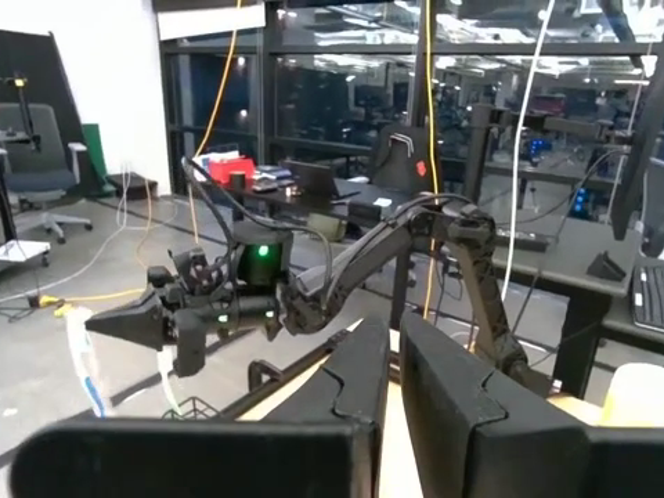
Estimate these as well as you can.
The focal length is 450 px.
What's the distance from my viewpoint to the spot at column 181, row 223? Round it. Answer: About 447 cm
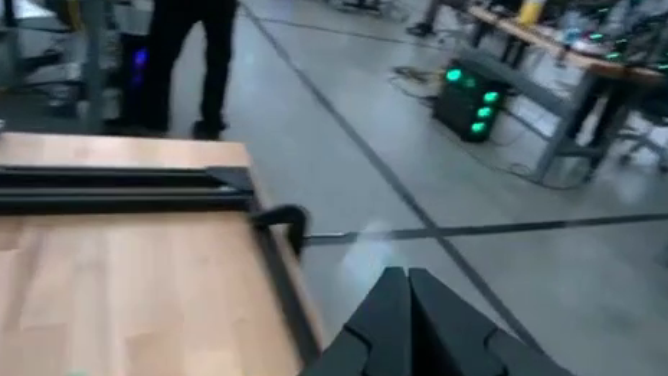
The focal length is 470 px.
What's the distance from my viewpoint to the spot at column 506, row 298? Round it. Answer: About 191 cm
